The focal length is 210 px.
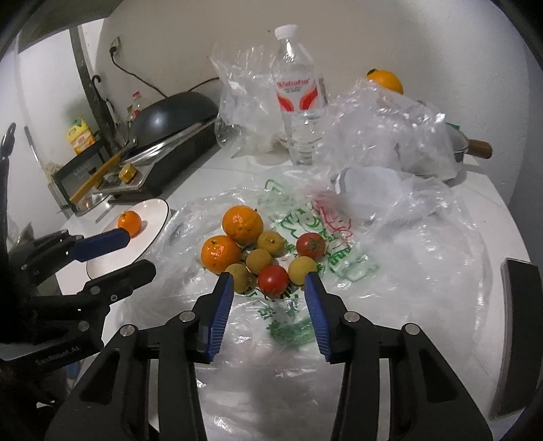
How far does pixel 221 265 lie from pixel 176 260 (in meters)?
0.065

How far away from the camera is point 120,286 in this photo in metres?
0.104

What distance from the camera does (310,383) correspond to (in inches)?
4.43

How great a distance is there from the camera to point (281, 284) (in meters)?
0.167

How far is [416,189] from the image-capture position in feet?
0.520

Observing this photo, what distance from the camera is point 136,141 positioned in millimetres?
438

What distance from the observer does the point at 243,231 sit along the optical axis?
0.681 ft

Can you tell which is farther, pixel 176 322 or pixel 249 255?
pixel 249 255

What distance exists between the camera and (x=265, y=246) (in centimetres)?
20.4

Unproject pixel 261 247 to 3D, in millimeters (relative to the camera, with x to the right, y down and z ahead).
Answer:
(-7, 26, 206)

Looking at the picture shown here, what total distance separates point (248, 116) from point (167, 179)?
0.800ft

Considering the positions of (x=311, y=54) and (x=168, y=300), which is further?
(x=311, y=54)

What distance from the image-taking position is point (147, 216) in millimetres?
325

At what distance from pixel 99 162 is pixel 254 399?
1.438 metres

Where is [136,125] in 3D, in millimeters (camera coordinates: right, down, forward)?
(-367, -268, 449)

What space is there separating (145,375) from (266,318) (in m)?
0.125

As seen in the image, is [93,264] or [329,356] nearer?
[329,356]
